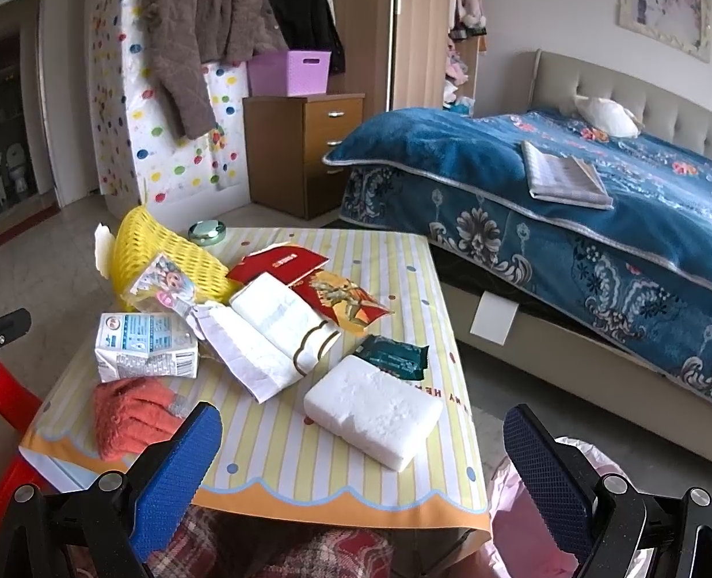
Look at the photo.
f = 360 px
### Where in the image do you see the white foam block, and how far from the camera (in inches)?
x=373, y=416, 10.7 inches

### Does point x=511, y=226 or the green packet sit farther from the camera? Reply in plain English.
Point x=511, y=226 is further away.

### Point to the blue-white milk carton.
x=145, y=348

